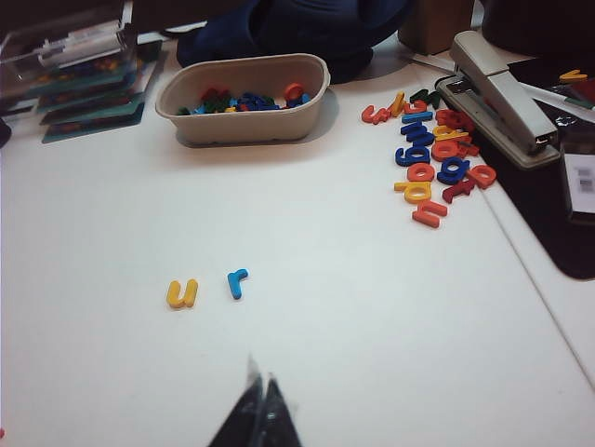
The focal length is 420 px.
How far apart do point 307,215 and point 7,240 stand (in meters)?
0.304

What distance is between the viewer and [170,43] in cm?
67.9

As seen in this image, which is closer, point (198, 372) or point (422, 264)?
point (198, 372)

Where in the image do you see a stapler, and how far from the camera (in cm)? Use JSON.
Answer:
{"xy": [502, 93], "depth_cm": 38.5}

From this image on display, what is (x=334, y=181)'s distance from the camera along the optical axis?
0.412 m

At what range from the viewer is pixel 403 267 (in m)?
0.333

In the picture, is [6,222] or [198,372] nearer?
[198,372]

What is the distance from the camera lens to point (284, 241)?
370 mm

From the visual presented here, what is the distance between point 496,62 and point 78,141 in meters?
0.482

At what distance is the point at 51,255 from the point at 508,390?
1.304 feet

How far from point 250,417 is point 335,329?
23.0 centimetres

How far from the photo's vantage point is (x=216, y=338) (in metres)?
0.317

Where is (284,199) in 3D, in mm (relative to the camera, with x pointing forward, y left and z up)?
(405, 18, 21)

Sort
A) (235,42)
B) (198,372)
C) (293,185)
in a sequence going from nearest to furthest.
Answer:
(198,372) → (293,185) → (235,42)

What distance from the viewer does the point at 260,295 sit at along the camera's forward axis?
33.6 centimetres

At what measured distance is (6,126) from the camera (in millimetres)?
566

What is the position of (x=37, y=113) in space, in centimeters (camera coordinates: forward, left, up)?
(59.4, 37.1, 15.2)

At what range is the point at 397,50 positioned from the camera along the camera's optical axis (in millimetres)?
558
